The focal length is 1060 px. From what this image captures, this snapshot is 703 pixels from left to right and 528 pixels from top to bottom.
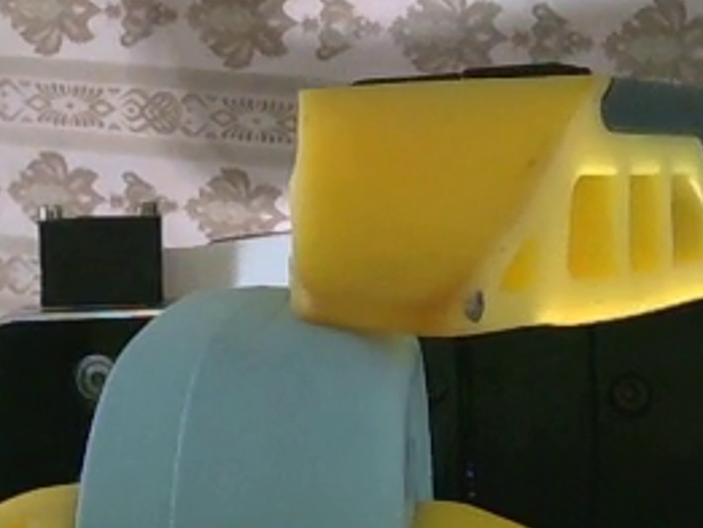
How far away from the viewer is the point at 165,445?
77 mm

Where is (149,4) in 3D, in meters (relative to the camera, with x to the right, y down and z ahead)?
(-0.136, -0.176, 0.689)

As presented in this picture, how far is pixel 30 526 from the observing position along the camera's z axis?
0.272 feet

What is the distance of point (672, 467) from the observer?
162 millimetres

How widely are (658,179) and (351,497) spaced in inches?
2.23

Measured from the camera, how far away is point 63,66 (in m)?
0.715

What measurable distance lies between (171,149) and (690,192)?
643 mm

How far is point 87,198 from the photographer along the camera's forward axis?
760 mm

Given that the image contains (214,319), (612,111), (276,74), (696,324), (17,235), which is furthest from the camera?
(17,235)

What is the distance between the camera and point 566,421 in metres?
0.165

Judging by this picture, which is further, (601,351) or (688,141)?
(601,351)

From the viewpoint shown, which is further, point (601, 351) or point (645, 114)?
point (601, 351)

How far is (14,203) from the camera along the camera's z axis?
76.7cm

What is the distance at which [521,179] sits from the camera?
0.322 ft

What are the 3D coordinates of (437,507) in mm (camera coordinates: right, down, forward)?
(7, 19, 88)

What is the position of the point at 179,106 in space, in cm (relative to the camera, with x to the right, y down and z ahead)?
(-12.1, -11.0, 72.1)

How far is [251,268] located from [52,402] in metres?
0.044

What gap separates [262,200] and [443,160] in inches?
25.73

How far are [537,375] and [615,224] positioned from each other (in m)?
0.062

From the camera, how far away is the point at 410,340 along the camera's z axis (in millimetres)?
90

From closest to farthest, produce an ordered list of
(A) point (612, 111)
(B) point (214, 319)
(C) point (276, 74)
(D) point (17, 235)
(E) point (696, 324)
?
(B) point (214, 319) → (A) point (612, 111) → (E) point (696, 324) → (C) point (276, 74) → (D) point (17, 235)

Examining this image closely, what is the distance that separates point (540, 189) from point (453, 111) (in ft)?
0.038

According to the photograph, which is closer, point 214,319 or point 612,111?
point 214,319
